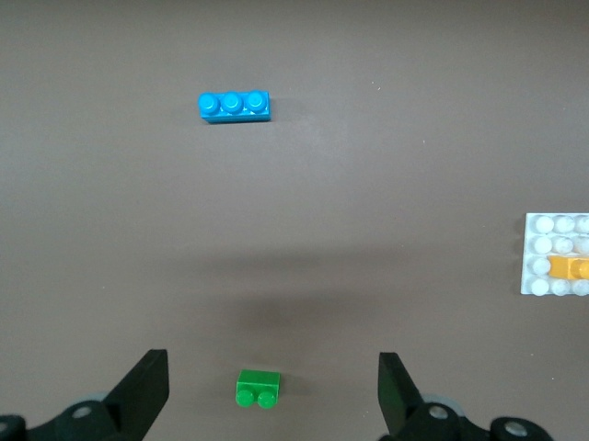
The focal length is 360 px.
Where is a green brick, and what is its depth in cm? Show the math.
Pixel: (259, 389)
Opposite edges: (236, 387), (279, 390)
Apparent span = √((279 − 236)² + (390 − 387)²) = 43 px
Real span ≈ 6.5 cm
Depth = focal length × real span ÷ apparent span = 360 × 6.5 ÷ 43 = 54.4 cm
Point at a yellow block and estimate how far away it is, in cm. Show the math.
Pixel: (571, 268)
Opposite edges: (568, 256), (568, 279)
Apparent span = 279 − 256 = 23 px
Real span ≈ 3.5 cm
Depth = focal length × real span ÷ apparent span = 360 × 3.5 ÷ 23 = 54.8 cm
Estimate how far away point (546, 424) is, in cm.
57.2
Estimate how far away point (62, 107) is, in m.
0.519
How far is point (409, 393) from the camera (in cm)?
12.1
